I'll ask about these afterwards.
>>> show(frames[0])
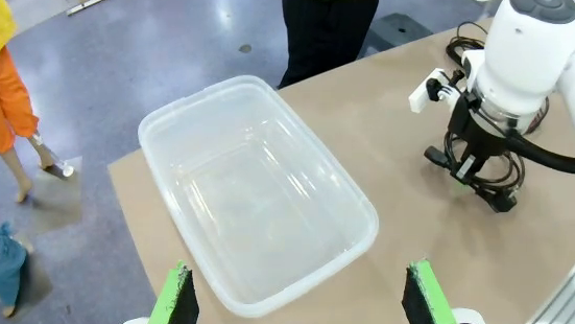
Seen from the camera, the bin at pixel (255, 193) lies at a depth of 0.58 m.
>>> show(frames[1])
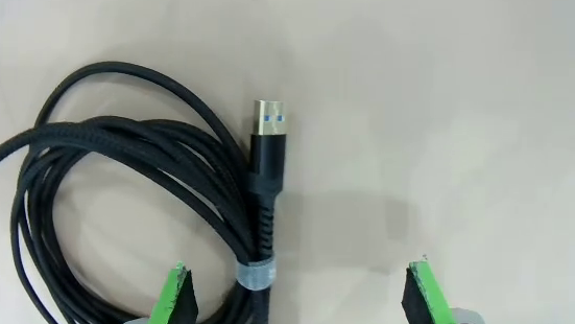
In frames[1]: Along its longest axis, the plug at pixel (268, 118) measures 0.04 m.
